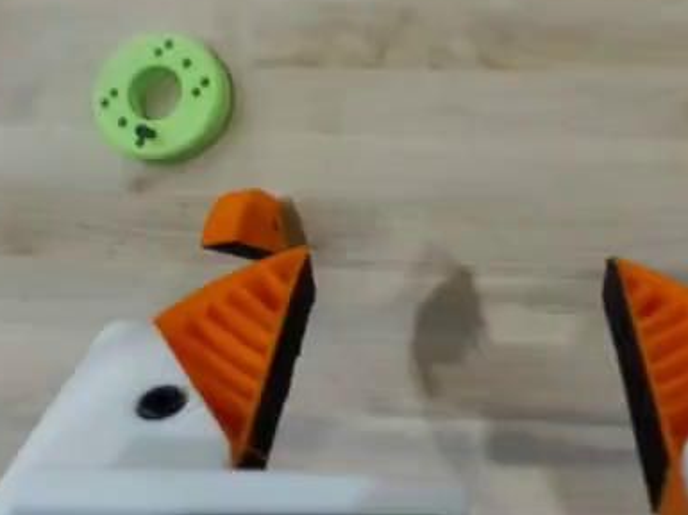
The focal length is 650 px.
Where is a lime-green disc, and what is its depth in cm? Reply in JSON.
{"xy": [156, 58], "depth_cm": 43.2}
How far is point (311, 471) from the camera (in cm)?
40.6
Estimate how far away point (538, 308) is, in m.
0.408
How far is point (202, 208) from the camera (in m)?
0.435
